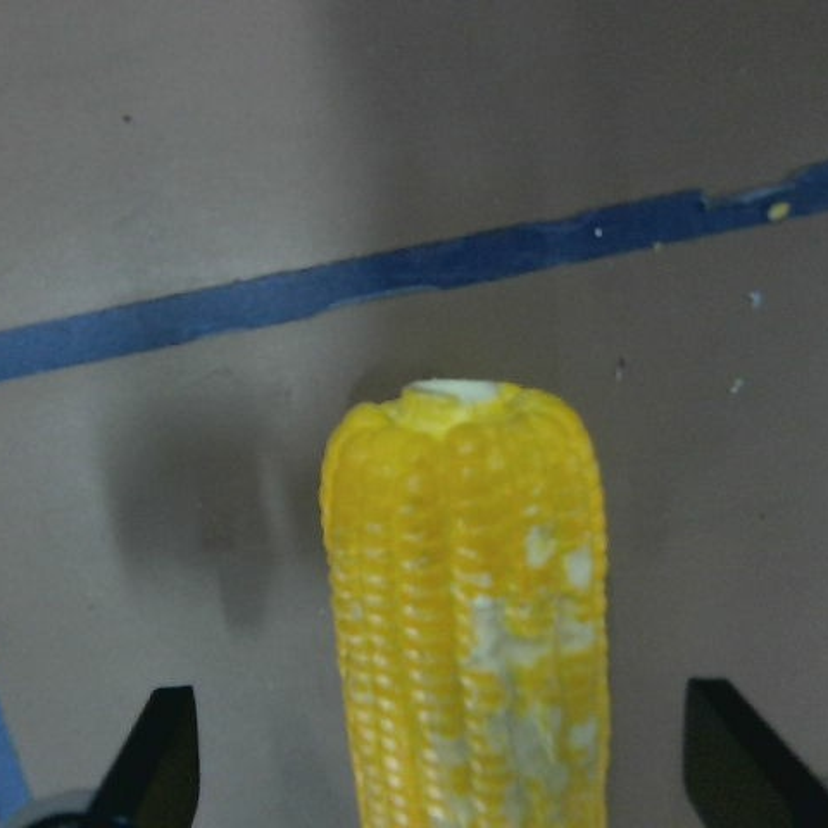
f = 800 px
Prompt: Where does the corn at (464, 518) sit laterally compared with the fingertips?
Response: Right 0.003 m

